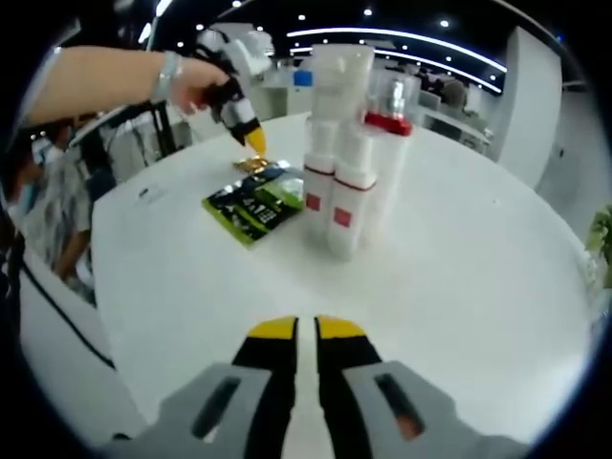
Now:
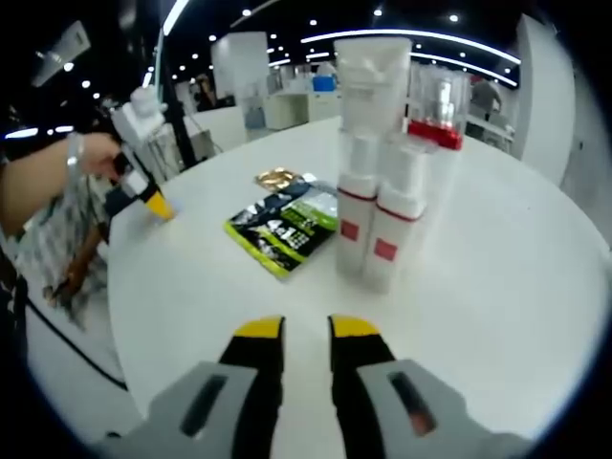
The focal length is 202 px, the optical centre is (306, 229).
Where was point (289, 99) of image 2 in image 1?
[269, 92]
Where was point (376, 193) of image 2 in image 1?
[334, 169]
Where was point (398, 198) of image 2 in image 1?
[352, 172]
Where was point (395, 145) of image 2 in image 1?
[351, 130]
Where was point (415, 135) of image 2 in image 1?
[370, 123]
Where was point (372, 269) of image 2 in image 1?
[333, 237]
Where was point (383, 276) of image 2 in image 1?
[343, 244]
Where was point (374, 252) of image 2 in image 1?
[333, 220]
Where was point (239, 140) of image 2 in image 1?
[219, 130]
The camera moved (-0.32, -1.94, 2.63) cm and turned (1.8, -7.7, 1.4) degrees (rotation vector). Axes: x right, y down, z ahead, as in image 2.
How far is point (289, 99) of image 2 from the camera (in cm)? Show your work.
In image 1: (269, 92)
Lens distortion: too large to triangulate
Depth ~ 294.2 cm
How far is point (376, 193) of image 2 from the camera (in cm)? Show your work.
In image 1: (334, 169)
Lens distortion: small
Corrected for the turn = (334, 169) rotated by (-1.8, 7.7, -1.4) degrees = (361, 173)
Disparity in y = 173 - 193 = -20 px
Pixels from centre = 173 - 229 = -56 px
Depth = (focal length * move down - pixels from centre * move ahead) / disparity = (202 * (-1.94) - (-56) * 2.63) / (-20) = (-391.88 - (-147.28)) / (-20) = -244.6 / (-20) = 12.2 cm
